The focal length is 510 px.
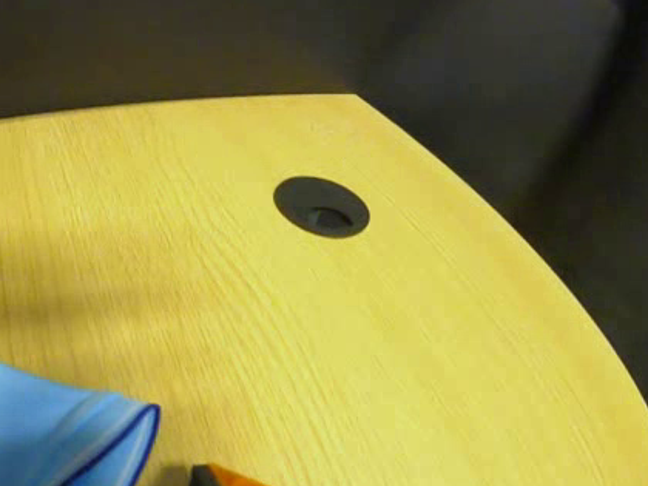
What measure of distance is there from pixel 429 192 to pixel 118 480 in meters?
0.275

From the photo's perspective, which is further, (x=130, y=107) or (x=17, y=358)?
(x=130, y=107)

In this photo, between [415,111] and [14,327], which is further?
[415,111]

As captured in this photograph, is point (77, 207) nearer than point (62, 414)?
No

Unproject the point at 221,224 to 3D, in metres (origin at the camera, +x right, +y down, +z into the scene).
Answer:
(-0.051, -0.010, 0.241)

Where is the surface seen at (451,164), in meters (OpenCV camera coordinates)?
(0.136, -0.085, 0.491)

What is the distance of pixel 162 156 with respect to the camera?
10.83 inches

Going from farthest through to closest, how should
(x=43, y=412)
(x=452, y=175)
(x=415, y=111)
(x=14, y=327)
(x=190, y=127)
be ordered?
(x=415, y=111) → (x=452, y=175) → (x=190, y=127) → (x=14, y=327) → (x=43, y=412)

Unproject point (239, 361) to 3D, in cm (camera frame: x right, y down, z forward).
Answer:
(-3.0, 5.0, 18.1)

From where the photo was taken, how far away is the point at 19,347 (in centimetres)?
15.0

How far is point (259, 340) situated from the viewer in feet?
0.631

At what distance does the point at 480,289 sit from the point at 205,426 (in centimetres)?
17.6

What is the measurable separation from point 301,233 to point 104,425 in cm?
14.9

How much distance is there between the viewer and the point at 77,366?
154mm

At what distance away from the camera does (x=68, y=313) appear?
170mm

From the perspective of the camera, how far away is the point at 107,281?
19.0 centimetres

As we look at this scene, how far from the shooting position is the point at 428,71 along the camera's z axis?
425 mm

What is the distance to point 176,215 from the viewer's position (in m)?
0.237

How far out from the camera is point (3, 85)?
0.790ft

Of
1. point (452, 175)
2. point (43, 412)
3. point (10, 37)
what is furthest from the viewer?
point (452, 175)

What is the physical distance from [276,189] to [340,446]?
165 millimetres

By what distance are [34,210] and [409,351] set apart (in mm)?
192

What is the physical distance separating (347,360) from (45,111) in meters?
0.257
